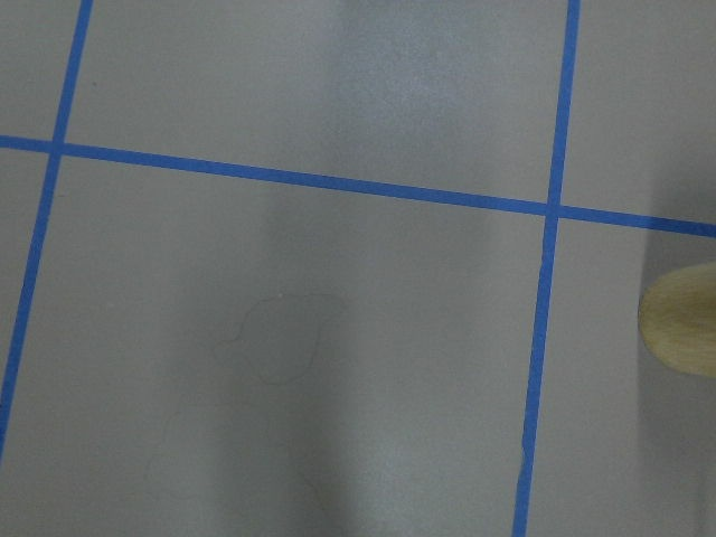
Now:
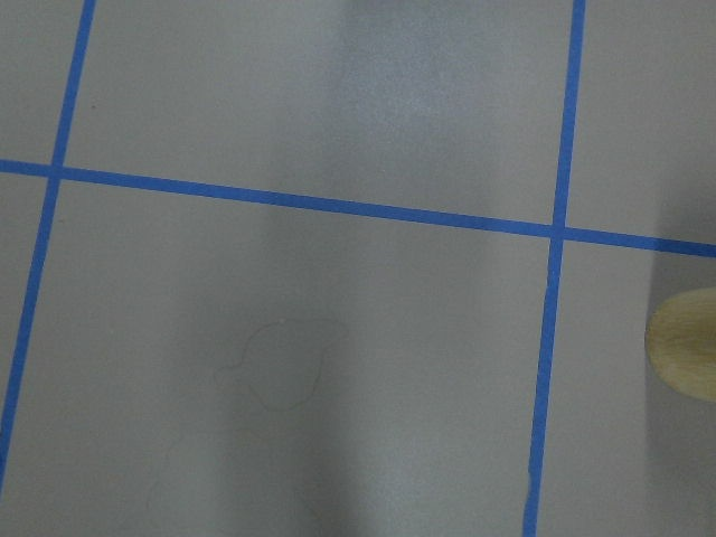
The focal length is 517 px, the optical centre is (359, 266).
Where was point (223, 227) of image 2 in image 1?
[222, 203]
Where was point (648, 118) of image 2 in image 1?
[642, 98]
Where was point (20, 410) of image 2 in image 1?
[20, 382]
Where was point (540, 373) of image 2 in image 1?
[534, 348]
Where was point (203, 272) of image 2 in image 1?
[202, 247]
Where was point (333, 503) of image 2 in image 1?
[329, 476]
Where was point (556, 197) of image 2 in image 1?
[551, 176]
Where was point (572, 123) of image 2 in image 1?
[567, 103]
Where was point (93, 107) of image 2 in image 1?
[94, 84]
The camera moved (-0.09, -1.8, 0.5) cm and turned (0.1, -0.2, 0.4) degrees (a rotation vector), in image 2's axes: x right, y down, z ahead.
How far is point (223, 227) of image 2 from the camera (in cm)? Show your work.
In image 1: (222, 203)
Lens distortion: small
Corrected for the turn = (222, 203) rotated by (-0.1, 0.2, -0.4) degrees = (224, 205)
Shift in y = 205 - 227 = -22 px
Pixels from centre = 205 - 266 = -61 px
Depth = (focal length * move down - pixels from centre * move ahead) / shift = (517 * (-1.8) - (-61) * 0.5) / (-22) = (-930.6 - (-30.5)) / (-22) = -900.1 / (-22) = 40.9 cm
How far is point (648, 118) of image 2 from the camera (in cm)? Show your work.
In image 1: (642, 98)
Lens distortion: small
Corrected for the turn = (642, 98) rotated by (-0.1, 0.2, -0.4) degrees = (643, 97)
Shift in y = 97 - 118 = -21 px
Pixels from centre = 97 - 266 = -169 px
Depth = (focal length * move down - pixels from centre * move ahead) / shift = (517 * (-1.8) - (-169) * 0.5) / (-21) = (-930.6 - (-84.5)) / (-21) = -846.1 / (-21) = 40.3 cm
